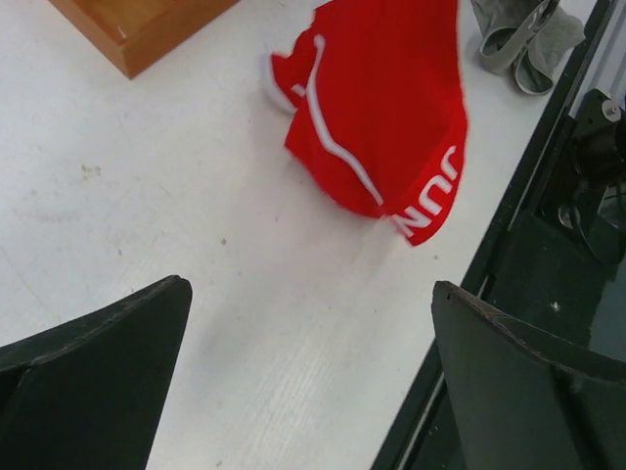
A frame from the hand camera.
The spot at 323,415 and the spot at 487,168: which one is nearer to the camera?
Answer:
The spot at 323,415.
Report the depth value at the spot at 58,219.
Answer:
35.4 cm.
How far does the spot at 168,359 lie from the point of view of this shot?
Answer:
13.2 cm.
